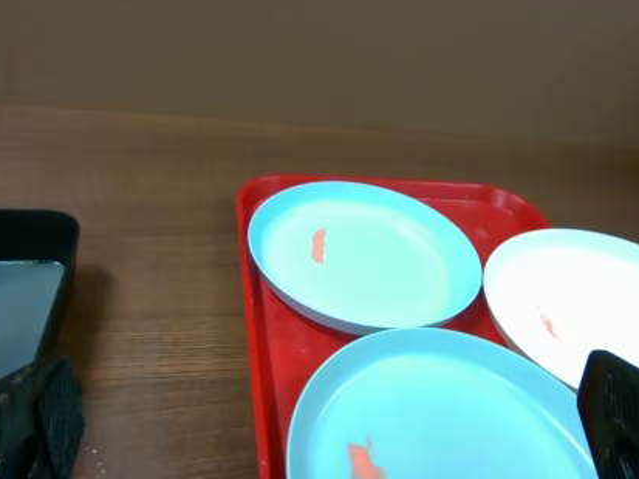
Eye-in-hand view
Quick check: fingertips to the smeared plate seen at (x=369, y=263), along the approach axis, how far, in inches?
10.8

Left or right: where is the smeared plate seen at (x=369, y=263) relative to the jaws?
right

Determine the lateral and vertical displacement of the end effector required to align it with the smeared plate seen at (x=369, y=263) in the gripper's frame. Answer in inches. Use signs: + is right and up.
[1.3, -6.0]

